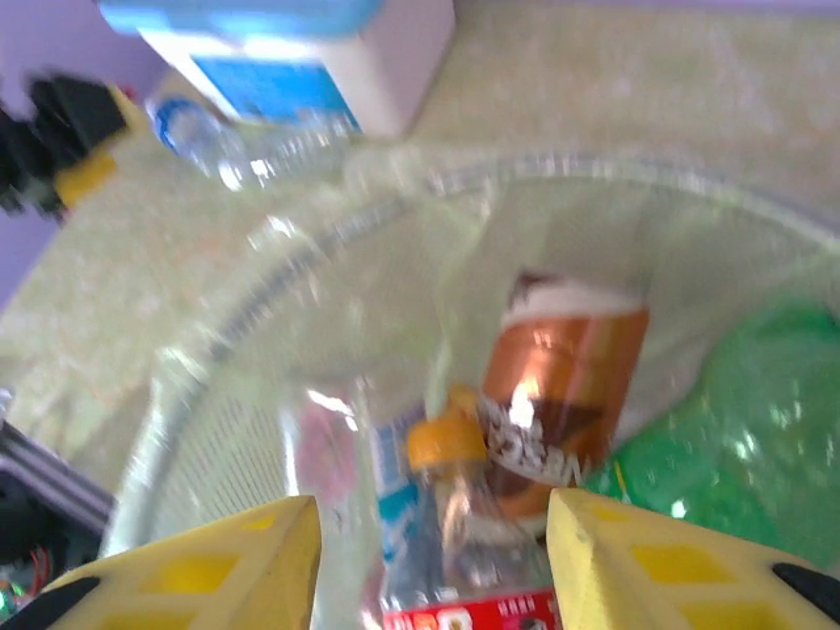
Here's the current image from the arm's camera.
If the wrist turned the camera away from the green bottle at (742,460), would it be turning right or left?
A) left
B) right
A) left
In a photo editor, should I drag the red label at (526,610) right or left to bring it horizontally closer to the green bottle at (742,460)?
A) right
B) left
A) right
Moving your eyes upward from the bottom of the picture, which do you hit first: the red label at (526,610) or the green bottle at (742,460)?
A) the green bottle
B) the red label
B) the red label
